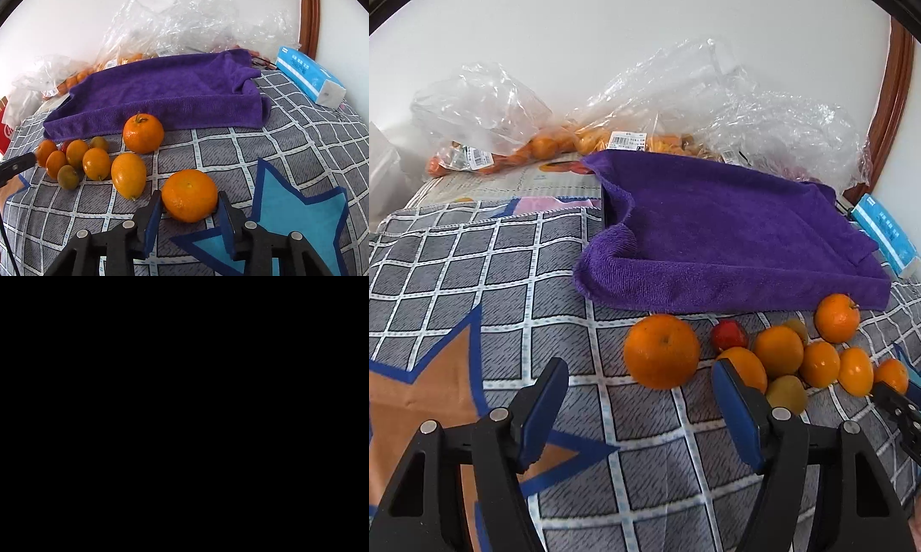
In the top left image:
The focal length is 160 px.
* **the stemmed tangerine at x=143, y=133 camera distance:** 14.2 cm
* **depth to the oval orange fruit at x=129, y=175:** 11.9 cm
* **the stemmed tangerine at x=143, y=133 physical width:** 4.2 cm
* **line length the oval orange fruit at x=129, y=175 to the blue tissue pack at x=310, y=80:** 30.6 cm
